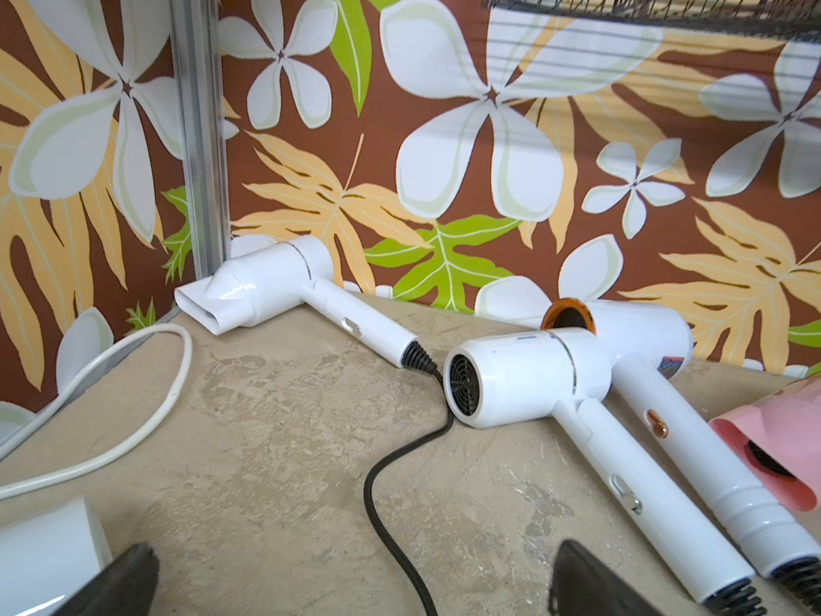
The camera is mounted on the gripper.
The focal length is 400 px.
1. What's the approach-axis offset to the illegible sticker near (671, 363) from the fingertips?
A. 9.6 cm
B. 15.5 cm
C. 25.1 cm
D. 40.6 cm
C
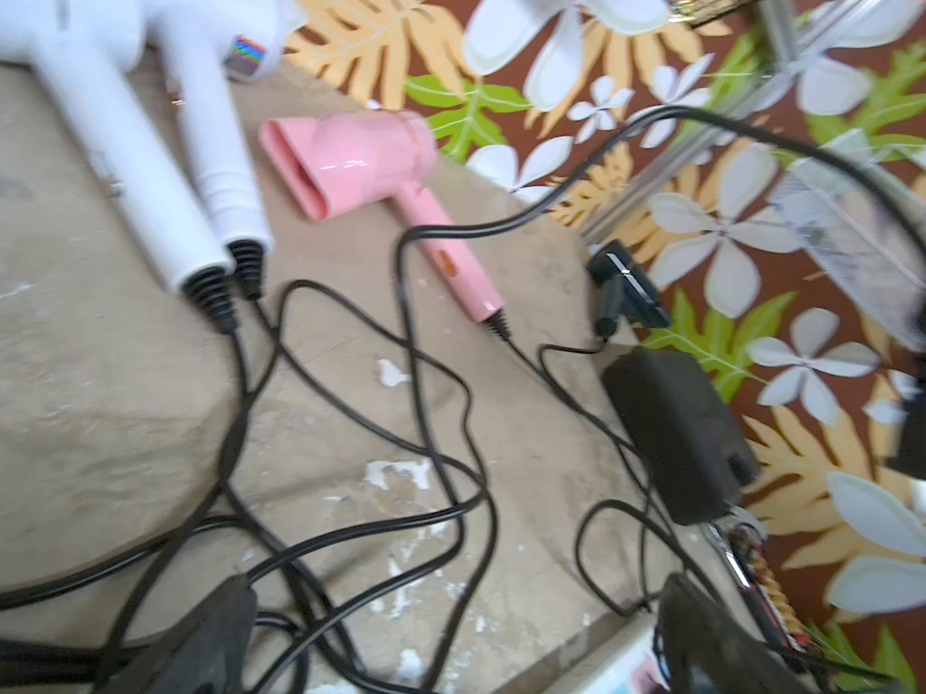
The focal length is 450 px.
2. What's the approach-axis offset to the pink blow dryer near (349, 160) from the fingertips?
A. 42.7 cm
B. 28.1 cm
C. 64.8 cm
B
